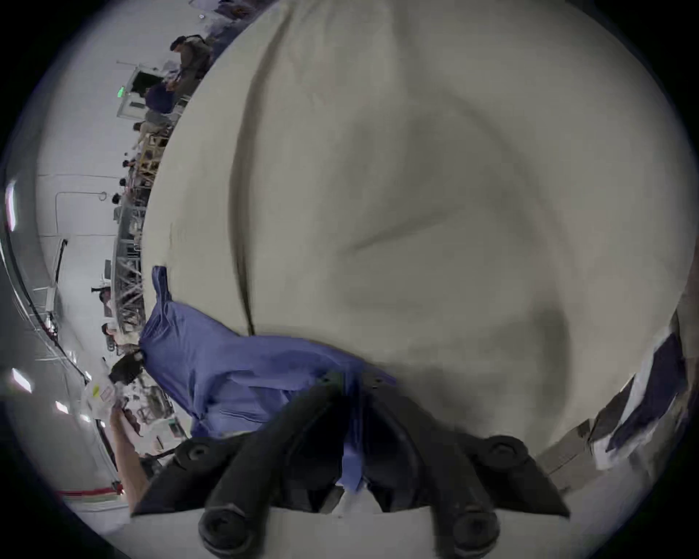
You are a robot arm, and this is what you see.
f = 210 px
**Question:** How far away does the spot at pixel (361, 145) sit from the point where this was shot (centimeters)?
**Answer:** Approximately 12.8 cm.

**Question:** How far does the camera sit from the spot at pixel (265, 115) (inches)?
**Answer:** 6.9 in or so.

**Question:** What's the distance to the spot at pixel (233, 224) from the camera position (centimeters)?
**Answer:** Maybe 20.0 cm.

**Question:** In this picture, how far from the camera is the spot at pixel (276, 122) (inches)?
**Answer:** Depth: 6.5 in.

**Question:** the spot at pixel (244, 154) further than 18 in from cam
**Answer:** No

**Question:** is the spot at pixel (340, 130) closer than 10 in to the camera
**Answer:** Yes

